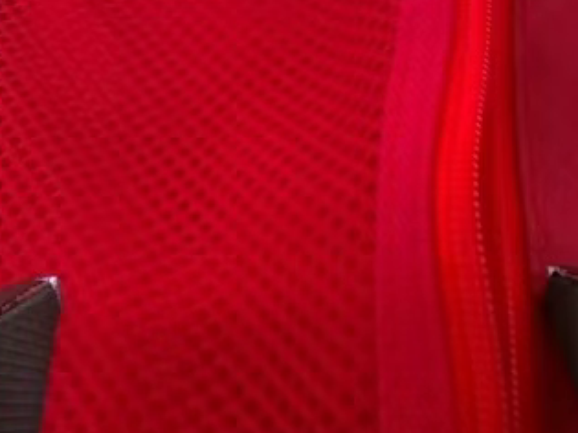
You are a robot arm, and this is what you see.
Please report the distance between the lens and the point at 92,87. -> 5.6in.
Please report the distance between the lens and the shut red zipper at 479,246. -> 4.0in.
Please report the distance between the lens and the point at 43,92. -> 5.7in.
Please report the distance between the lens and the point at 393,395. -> 3.7in.
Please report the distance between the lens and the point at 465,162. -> 4.2in.
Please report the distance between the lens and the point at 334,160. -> 4.6in.
